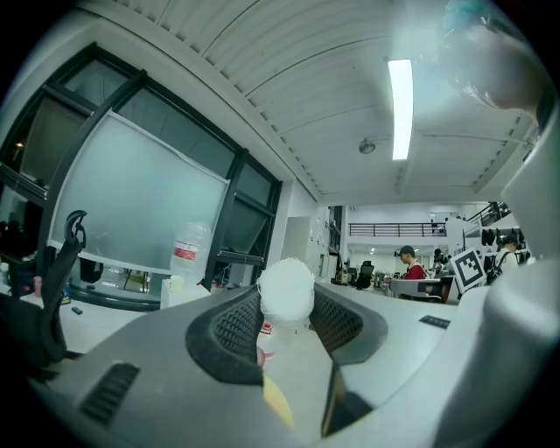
- Find the distance between the spot at (171, 174) and the camera. Report lengths in meters. Leave out the unit.
= 1.04
- Depth to the spot at (264, 179), please. Report lengths in meters. Leave out the unit.
= 2.30
- Which is at a greater distance from the camera, the spot at (179, 247) or the spot at (372, 173)?
= spot at (372, 173)
- How far into the scene is the spot at (285, 104), counting from the camera? Report lengths in meters. Leave out the unit.
= 1.26
- Estimate how far the spot at (264, 179) lies from the spot at (352, 193) in the physical scene. Report lengths in meters. Leave out the unit.
= 2.02
- Ranking the spot at (352, 193) and the spot at (206, 273) by distance from the camera, which comes out farther?
= spot at (352, 193)
